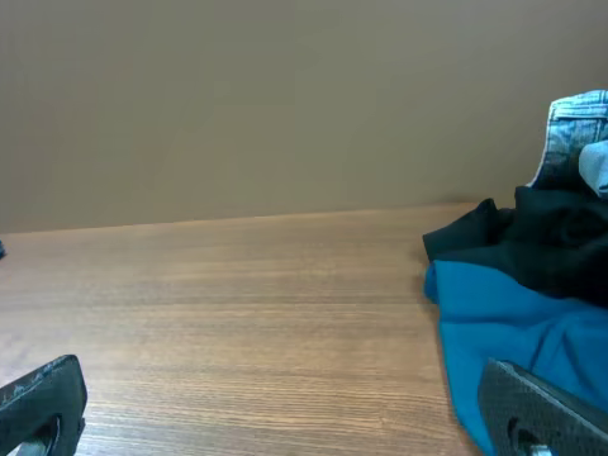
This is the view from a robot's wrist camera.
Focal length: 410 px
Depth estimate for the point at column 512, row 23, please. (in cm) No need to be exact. 48 centimetres
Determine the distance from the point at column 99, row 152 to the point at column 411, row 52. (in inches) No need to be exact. 19 inches
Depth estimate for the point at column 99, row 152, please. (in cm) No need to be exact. 64 centimetres
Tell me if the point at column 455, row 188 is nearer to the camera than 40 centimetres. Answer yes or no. no
